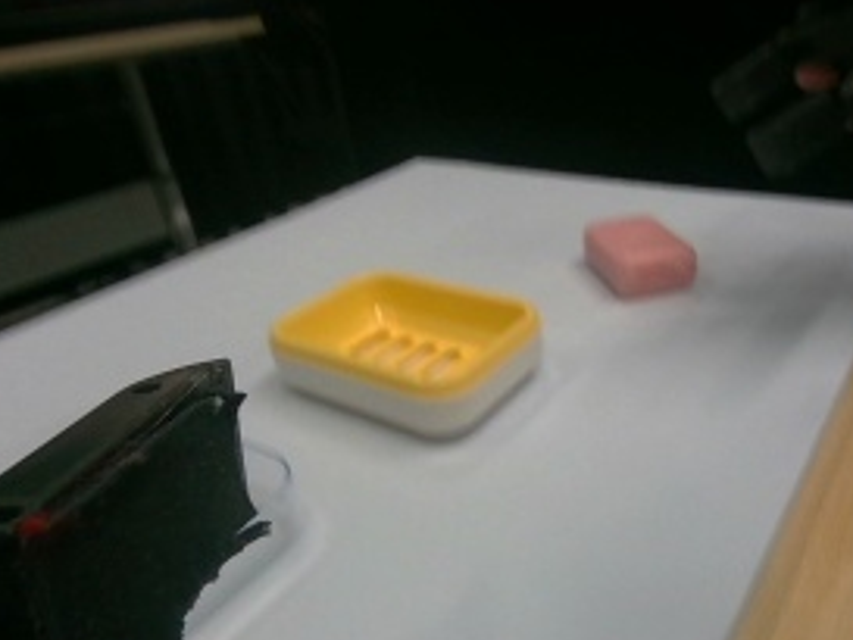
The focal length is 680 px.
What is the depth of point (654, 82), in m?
0.989
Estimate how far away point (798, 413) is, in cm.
32.1
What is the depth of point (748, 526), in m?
0.264
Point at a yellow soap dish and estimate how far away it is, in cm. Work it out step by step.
Pixel: (407, 348)
Endpoints: (276, 322), (523, 379)
Apparent size = √((523 - 276)² + (379 - 322)²) = 253 px
Actual size ≈ 13.7 cm
Depth = focal length · actual size / apparent size = 680 · 13.7 / 253 = 36.8 cm
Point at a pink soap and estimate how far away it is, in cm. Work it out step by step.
Pixel: (638, 257)
Endpoints: (585, 256), (695, 256)
Apparent size = 695 - 585 = 110 px
Actual size ≈ 7.3 cm
Depth = focal length · actual size / apparent size = 680 · 7.3 / 110 = 45.1 cm
